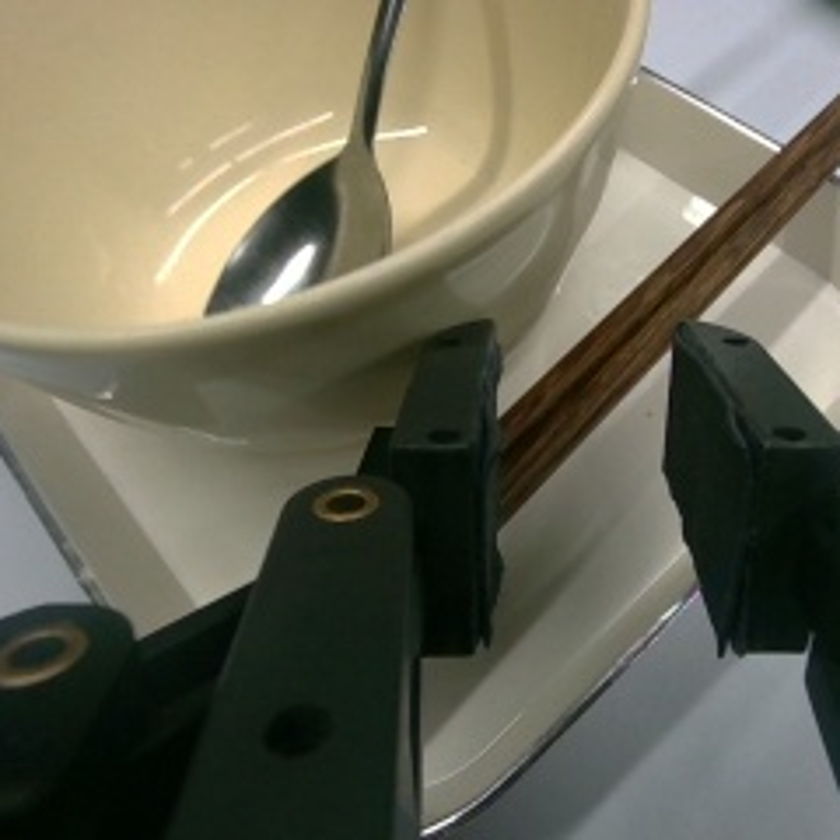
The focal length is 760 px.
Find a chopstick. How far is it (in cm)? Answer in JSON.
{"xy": [568, 400], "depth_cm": 12.5}
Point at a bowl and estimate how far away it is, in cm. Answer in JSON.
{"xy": [57, 145], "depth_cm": 14.3}
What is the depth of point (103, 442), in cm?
15.5
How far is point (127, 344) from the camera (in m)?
0.08
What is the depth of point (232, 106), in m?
0.16
